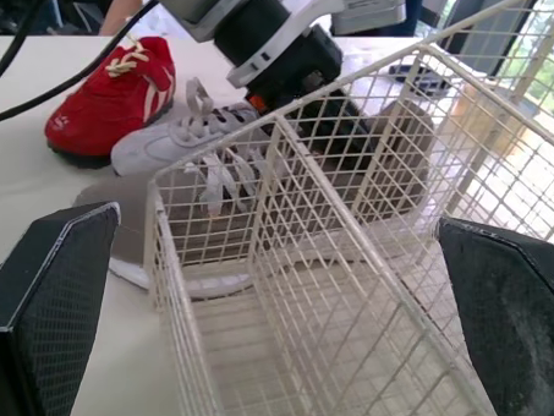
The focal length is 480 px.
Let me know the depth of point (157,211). It's 24.2 centimetres away.
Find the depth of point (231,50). It's 31.2 centimetres away.
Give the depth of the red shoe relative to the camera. Around 40.4 centimetres.
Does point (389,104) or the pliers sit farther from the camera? I can't see the pliers here.
